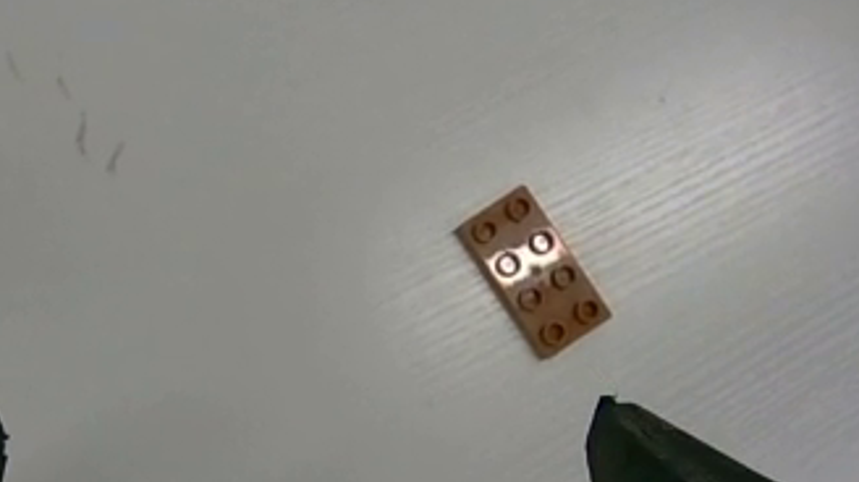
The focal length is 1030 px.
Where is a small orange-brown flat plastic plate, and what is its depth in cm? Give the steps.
Location: (538, 271)
Opposite edges: (489, 207), (576, 338)
Size in the image = √((576 - 489)² + (338 - 207)²) = 157 px
Physical size ≈ 6.3 cm
Distance from the camera = focal length × physical size / size in the image = 1030 × 6.3 / 157 = 41.3 cm
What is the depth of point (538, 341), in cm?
40.7
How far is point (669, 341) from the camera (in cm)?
41.2
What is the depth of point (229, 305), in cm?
41.2
